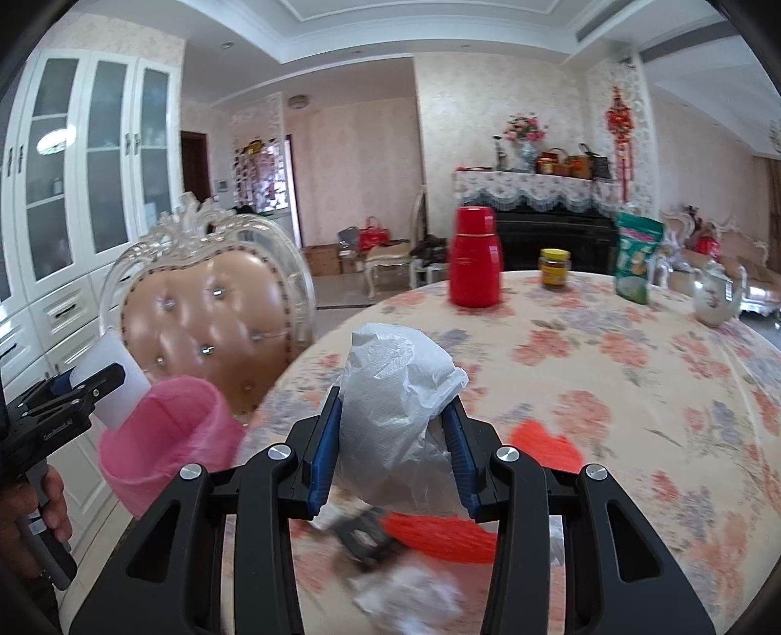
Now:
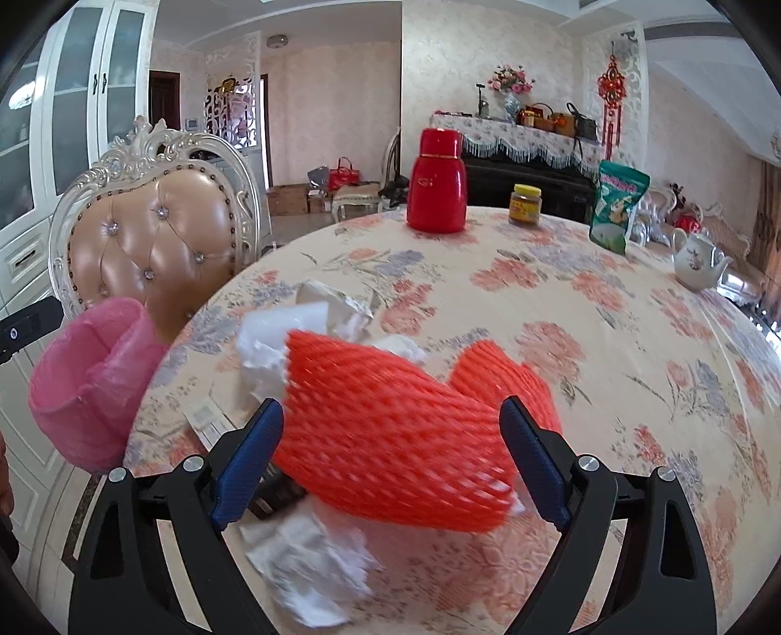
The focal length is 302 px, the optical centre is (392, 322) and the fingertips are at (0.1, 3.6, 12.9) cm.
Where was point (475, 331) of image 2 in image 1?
[519, 407]
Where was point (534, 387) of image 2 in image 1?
[569, 458]
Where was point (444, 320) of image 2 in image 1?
[493, 398]
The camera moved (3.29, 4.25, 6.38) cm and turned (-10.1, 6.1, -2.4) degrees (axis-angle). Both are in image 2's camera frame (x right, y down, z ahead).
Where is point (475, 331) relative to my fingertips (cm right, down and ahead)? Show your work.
Match in image 1: (519, 407)
Lens distortion: too large to triangulate
Depth by eye ~ 34.2 cm
Right of the camera ~ 9.6 cm
Down from the camera ~ 1.1 cm
Offset = (right, down, depth) - fingertips = (9.6, 1.1, 34.2) - (0.1, 3.6, 12.9) = (9.5, -2.5, 21.3) cm
Would closing now pinch that exact spot? no
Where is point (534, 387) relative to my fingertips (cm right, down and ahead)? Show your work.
Match in image 1: (569, 458)
Lens distortion: too large to triangulate
Depth by eye ~ 19.0 cm
Right of the camera ~ 9.9 cm
Down from the camera ~ 4.5 cm
Offset = (right, down, depth) - fingertips = (9.9, 4.5, 19.0) - (0.1, 3.6, 12.9) = (9.8, 0.9, 6.1) cm
Would closing now pinch that exact spot? no
